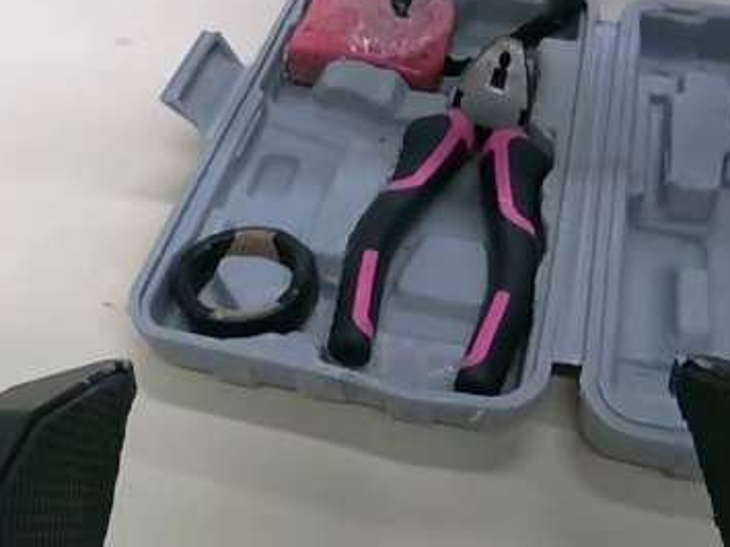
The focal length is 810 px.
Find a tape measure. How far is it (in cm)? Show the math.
Position in the image: (367, 23)
Edge pixels: (298, 23), (452, 31)
Apparent size = √((452 − 298)² + (31 − 23)²) = 154 px
Actual size ≈ 5.9 cm
Distance from the camera = focal length × actual size ÷ apparent size = 810 × 5.9 ÷ 154 = 31.0 cm
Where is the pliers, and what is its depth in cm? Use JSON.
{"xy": [511, 243], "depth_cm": 24.1}
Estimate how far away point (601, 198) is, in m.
0.251
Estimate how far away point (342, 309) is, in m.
0.225
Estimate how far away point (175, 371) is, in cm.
24.3
